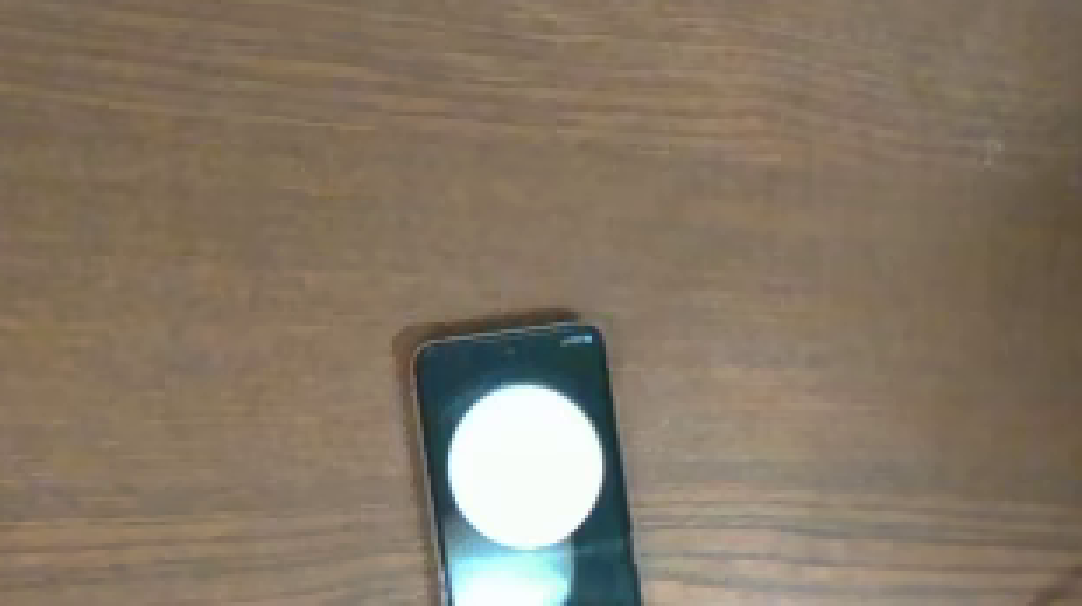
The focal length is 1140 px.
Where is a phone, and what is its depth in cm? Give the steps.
Position in the image: (509, 383)
Endpoints: (442, 582), (632, 554)
Span in pixels = sqrt((632 - 442)^2 + (582 - 554)^2) = 192 px
Actual span: about 7.0 cm
Distance from the camera = focal length * actual span / span in pixels = 1140 * 7.0 / 192 = 41.6 cm
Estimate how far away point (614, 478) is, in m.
0.409
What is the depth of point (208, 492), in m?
0.380
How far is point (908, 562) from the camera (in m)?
0.439
